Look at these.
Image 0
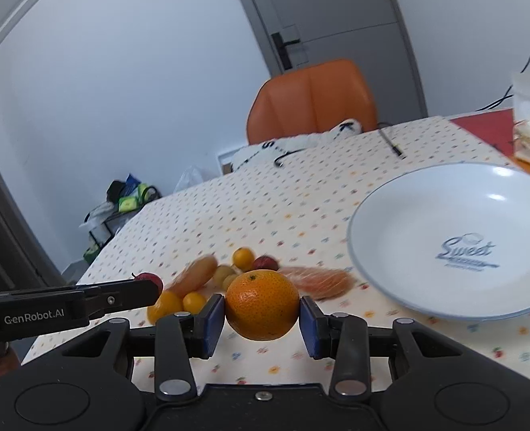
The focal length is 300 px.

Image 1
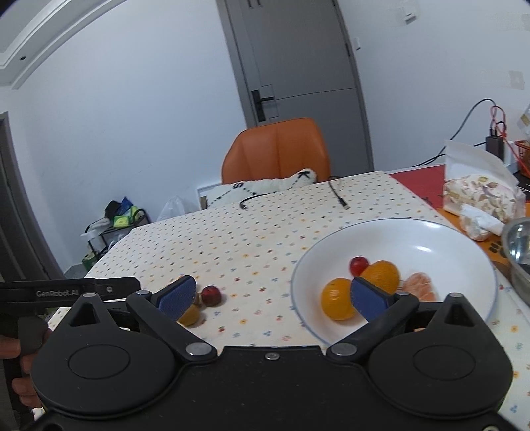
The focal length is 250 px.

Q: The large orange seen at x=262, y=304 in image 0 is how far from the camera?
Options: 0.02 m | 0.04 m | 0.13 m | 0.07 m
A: 0.13 m
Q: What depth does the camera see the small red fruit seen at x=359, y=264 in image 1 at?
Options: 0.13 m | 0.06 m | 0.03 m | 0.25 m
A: 0.25 m
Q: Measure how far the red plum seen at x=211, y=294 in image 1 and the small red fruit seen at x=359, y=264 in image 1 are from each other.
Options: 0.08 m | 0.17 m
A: 0.17 m
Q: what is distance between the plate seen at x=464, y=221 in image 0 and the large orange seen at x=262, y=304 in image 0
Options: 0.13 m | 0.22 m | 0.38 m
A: 0.22 m
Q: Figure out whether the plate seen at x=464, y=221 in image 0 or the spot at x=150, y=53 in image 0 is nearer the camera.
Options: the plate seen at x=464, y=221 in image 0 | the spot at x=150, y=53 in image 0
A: the plate seen at x=464, y=221 in image 0
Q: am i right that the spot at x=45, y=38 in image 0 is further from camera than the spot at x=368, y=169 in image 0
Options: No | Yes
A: Yes
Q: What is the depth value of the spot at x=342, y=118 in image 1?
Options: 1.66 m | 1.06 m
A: 1.66 m
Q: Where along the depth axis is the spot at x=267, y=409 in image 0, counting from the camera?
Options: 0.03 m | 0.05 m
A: 0.05 m
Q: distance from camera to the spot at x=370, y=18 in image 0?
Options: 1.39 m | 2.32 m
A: 1.39 m
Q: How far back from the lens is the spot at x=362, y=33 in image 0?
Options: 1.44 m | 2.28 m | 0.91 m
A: 1.44 m
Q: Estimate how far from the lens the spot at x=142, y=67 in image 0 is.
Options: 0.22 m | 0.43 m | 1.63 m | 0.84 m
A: 1.63 m
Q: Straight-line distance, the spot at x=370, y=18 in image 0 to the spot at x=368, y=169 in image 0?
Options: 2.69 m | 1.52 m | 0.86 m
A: 1.52 m
